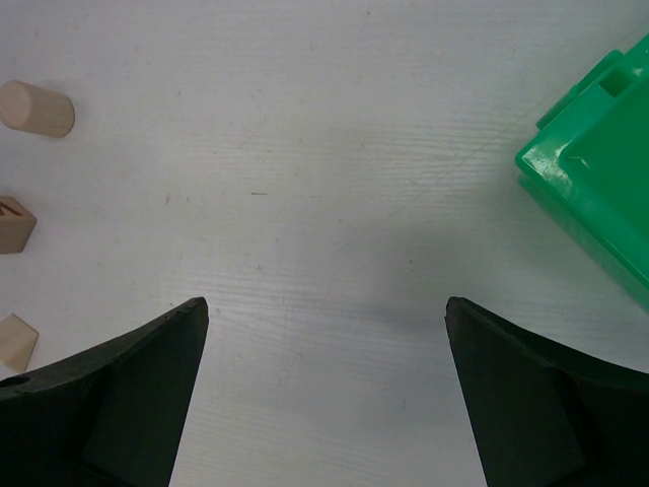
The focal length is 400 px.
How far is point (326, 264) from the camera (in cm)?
22.7
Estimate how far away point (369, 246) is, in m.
0.219
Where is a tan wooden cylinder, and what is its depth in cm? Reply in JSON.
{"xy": [32, 109], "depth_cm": 24.4}
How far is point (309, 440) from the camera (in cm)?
23.7
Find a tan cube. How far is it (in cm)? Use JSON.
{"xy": [16, 220], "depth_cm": 27.2}
